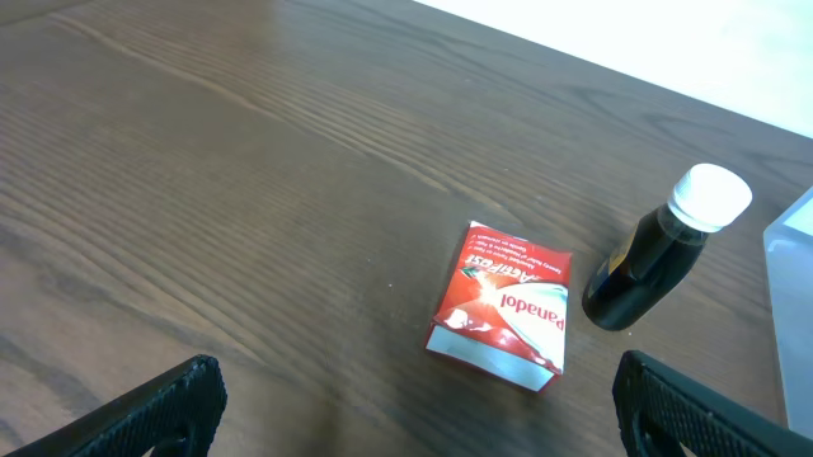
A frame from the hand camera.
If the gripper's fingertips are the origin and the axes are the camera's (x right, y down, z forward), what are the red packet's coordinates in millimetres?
(50, 14, 126)

